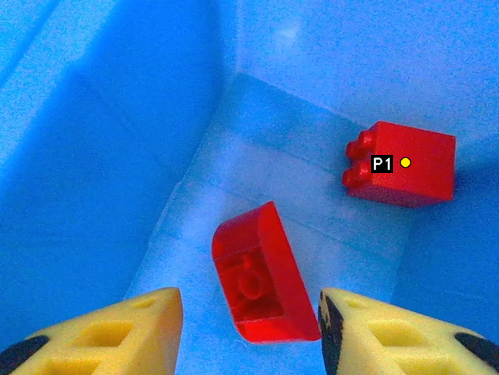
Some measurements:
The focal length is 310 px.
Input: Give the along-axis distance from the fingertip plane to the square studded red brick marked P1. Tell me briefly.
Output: The square studded red brick marked P1: 6.3 cm.
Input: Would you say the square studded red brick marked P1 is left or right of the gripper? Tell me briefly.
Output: Right, no doubt.
